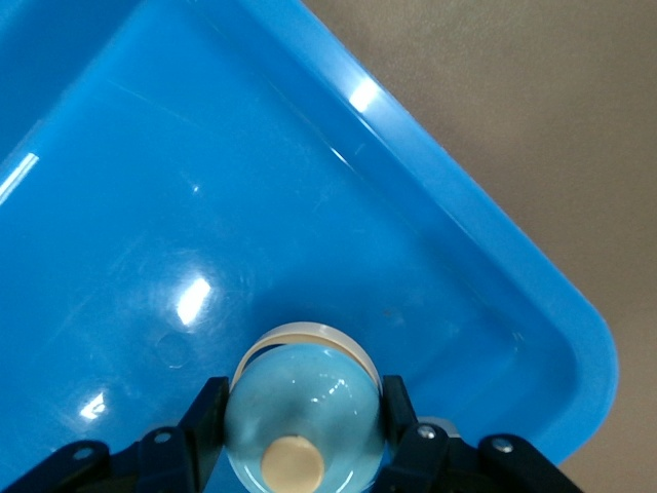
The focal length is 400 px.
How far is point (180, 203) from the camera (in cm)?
17.1
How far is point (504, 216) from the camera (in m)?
0.139
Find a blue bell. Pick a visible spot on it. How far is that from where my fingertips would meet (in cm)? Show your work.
Where the fingertips would meet: at (304, 392), depth ≈ 16.4 cm
Blue bell: at (304, 409), depth ≈ 12.8 cm
Forward = object depth − fingertip depth = 12.8 − 16.4 = -3.6 cm
Right of the fingertips ≈ 0.2 cm
Down from the fingertips ≈ -0.8 cm
Straight-line distance = √(forward² + right² + down²) = √((-3.6)² + 0.2² + (-0.8)²) = 3.7 cm
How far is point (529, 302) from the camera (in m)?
0.143
